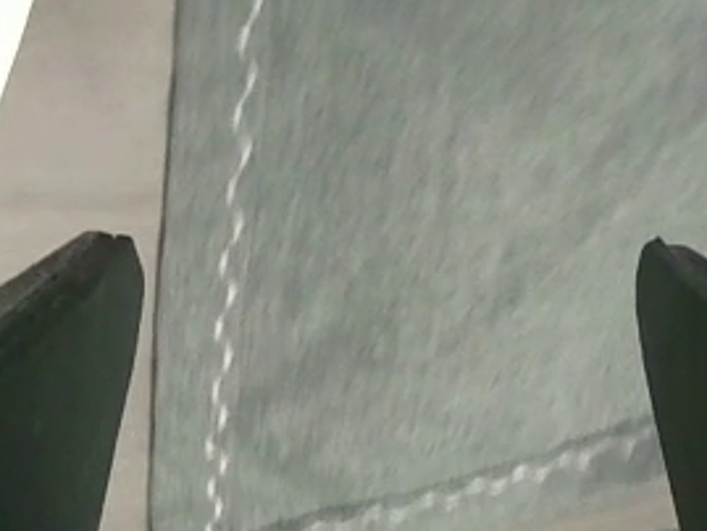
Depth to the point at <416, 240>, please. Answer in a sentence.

From the viewpoint of this photo, the point at <416, 240> is 13.8 in away.

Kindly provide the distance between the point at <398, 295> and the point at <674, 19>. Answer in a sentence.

distance from the point at <398, 295> to the point at <674, 19> is roughly 5.7 in

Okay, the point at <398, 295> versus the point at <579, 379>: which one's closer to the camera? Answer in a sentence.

For the point at <398, 295> versus the point at <579, 379>, closer to the camera is the point at <398, 295>.

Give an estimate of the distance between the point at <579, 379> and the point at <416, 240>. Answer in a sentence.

Going straight from the point at <579, 379> to the point at <416, 240> covers 4.4 in.

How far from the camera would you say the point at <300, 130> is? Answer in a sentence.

Relative to the camera, the point at <300, 130> sits at a depth of 12.3 in.

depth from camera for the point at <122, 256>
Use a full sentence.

The camera's distance to the point at <122, 256> comes out to 5.7 in.

